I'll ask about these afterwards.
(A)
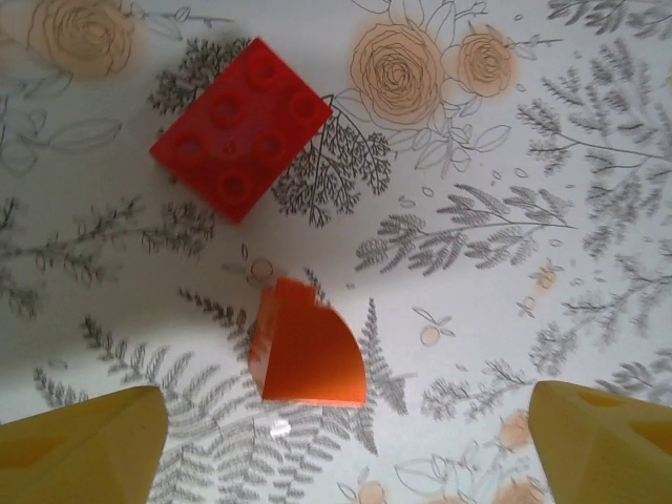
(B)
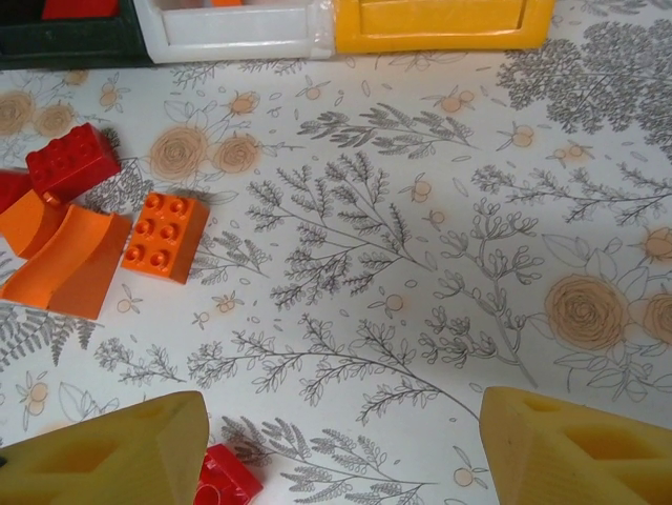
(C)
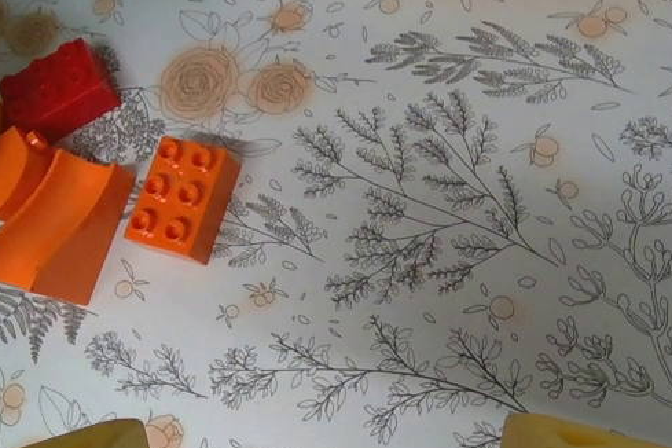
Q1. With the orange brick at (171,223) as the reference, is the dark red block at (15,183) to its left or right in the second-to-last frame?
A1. left

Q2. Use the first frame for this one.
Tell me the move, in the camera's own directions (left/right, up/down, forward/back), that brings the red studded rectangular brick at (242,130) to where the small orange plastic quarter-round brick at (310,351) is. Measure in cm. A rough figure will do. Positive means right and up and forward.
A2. [2, -6, 0]

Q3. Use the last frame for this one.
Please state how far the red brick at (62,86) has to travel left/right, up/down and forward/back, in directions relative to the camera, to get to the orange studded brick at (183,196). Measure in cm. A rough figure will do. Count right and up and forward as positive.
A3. [6, -5, -3]

